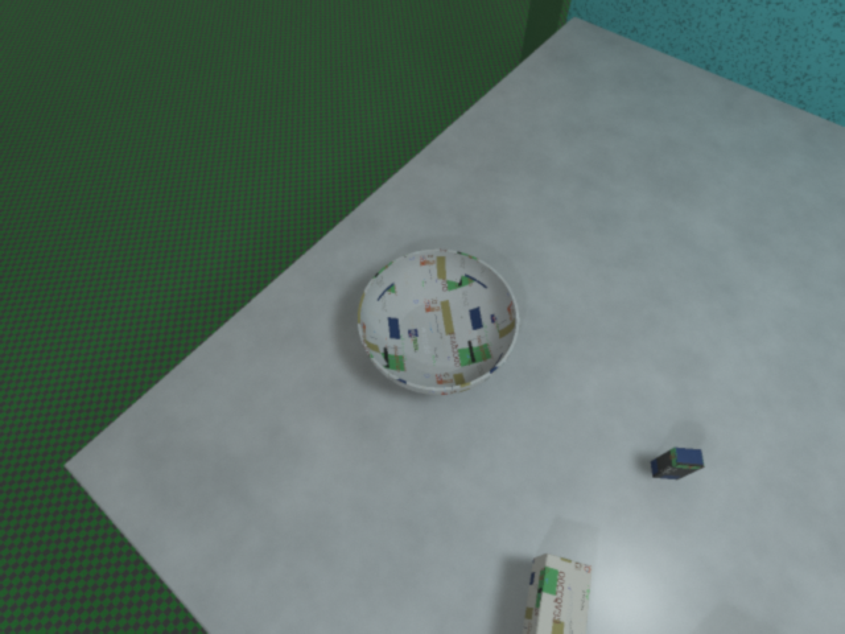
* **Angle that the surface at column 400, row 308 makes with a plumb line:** 60°
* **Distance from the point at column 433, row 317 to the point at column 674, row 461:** 26.1cm
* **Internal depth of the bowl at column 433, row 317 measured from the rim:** 4.7cm
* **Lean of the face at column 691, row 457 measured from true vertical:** 89°
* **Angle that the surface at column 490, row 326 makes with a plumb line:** 55°
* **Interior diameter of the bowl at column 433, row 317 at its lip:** 15.2cm
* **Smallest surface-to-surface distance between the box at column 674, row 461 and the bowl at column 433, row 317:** 15.6cm
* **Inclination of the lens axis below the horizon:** 61°
